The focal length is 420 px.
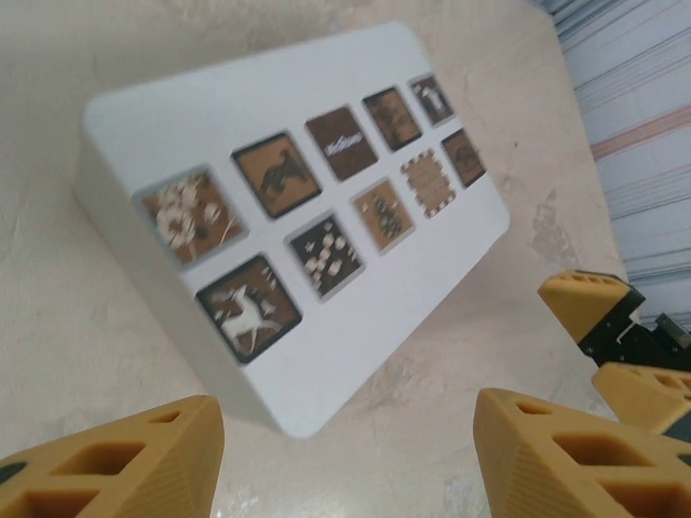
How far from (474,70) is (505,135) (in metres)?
0.09

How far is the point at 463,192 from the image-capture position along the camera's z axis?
0.30 meters

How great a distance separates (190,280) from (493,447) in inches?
5.46

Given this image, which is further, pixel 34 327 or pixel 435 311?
pixel 435 311

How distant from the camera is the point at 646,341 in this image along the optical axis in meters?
0.30

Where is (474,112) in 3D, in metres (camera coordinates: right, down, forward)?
(0.157, -0.169, 0.493)

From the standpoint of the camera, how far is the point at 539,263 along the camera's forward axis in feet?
1.63

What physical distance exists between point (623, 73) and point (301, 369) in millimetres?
760

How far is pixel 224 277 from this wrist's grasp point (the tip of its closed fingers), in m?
0.11

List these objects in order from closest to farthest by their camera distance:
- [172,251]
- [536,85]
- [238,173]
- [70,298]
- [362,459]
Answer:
[172,251] < [238,173] < [70,298] < [362,459] < [536,85]

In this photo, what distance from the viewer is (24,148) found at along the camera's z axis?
229 mm

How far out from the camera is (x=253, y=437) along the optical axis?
0.866ft

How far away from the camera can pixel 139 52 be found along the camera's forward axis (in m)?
0.28

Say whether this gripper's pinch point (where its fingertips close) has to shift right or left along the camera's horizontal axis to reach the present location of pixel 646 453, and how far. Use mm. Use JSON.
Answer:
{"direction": "right", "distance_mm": 45}

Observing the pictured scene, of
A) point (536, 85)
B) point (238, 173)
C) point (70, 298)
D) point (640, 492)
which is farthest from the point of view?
point (536, 85)

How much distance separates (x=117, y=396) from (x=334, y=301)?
0.13 m

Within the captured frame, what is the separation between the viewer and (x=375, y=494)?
0.30 meters

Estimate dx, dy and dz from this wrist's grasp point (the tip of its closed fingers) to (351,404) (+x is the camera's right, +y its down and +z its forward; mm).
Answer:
(7, 75, 216)

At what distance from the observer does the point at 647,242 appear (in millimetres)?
666

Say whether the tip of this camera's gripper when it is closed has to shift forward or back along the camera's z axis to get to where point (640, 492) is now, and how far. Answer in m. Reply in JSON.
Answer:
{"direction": "back", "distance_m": 0.036}

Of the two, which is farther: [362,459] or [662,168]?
[662,168]

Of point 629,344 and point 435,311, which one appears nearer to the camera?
point 629,344

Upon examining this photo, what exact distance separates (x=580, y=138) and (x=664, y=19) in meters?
0.21

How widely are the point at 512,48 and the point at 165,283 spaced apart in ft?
1.93

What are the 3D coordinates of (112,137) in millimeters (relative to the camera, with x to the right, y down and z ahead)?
(-96, -50, 176)

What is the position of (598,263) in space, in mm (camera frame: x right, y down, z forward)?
(362, 11, 586)

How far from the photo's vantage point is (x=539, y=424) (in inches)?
2.86
